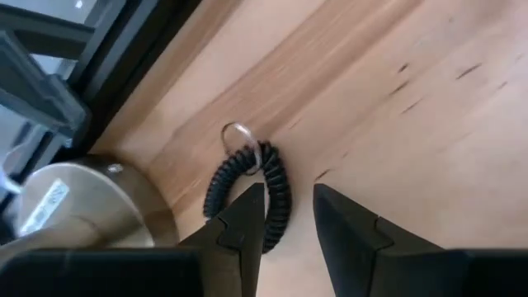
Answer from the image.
Input: For the fingers to point straight at the black coil near (282, 176), how much horizontal and vertical travel is needed?
Output: Left 3 mm and up 7 mm
